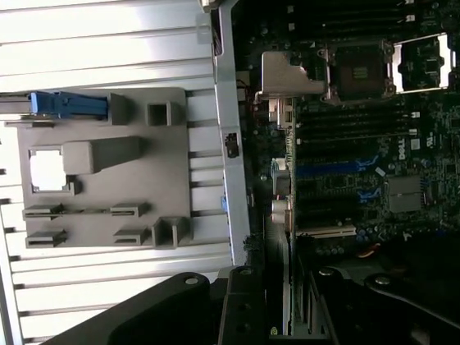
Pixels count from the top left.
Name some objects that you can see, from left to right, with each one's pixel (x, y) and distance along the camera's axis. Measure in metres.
blue plastic clip: [61, 104], 0.283 m
blue plastic clip: [364, 196], 0.406 m

